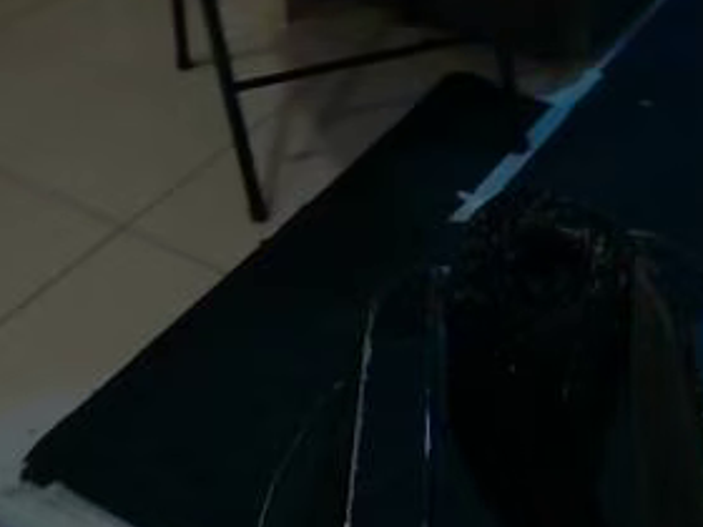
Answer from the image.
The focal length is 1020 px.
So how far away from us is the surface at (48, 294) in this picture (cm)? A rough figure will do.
127
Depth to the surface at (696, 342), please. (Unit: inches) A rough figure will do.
3
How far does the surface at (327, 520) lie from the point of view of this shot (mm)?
72
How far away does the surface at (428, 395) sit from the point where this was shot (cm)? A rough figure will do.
8
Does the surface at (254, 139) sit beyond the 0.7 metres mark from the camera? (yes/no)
Yes
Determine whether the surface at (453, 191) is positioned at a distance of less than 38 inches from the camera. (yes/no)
No
